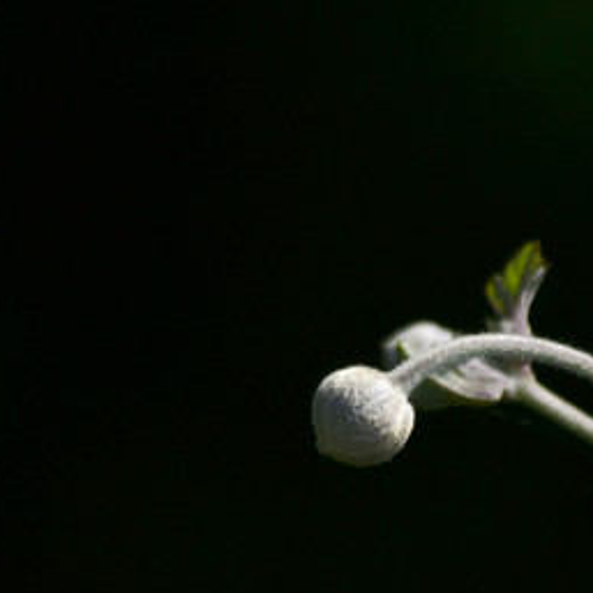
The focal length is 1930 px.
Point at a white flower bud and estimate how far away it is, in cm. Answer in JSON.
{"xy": [361, 416], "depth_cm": 20.1}
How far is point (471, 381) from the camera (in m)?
0.22
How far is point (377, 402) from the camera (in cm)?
20.1
